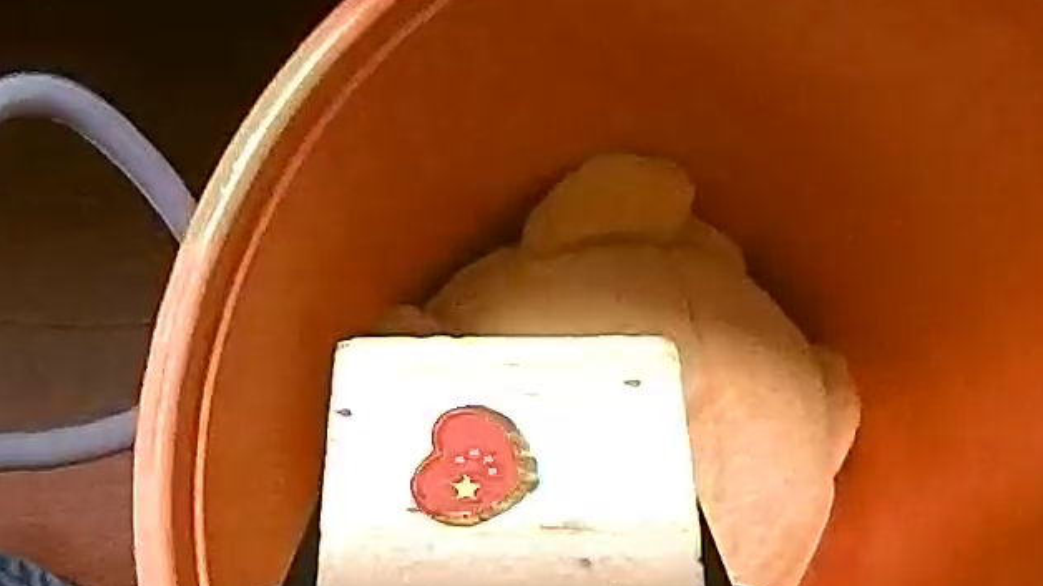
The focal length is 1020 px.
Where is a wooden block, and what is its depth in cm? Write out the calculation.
Location: (514, 530)
Endpoints: (319, 542), (700, 542)
Span in the image = 700 - 319 = 381 px
Actual span ≈ 3.4 cm
Distance = focal length · actual span / span in the image = 1020 · 3.4 / 381 = 9.1 cm
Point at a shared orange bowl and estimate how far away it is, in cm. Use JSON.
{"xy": [1003, 364], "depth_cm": 28.0}
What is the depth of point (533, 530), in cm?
8.9
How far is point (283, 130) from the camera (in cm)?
16.5
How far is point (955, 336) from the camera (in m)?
0.295
